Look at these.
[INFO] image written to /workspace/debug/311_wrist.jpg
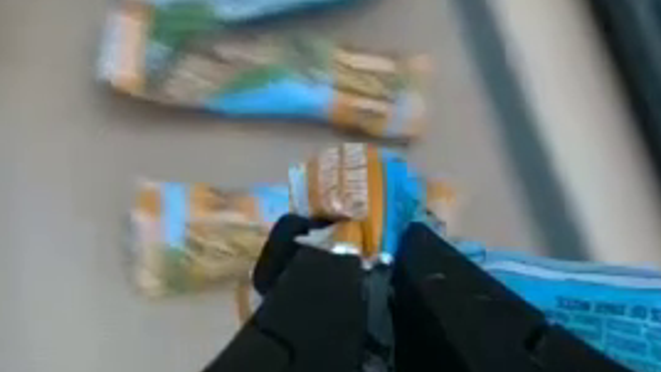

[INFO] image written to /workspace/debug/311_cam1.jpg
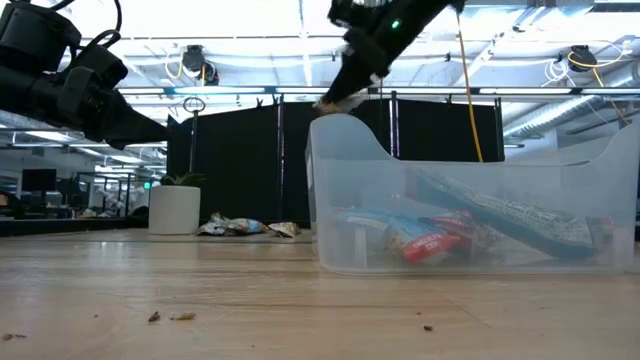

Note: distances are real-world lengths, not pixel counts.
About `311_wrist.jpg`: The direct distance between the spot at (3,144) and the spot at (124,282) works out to 2.7 in.
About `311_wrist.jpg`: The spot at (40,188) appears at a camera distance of 11.4 in.
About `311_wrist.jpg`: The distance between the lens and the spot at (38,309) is 10.8 in.
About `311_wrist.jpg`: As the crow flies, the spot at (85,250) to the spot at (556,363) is 9.6 in.
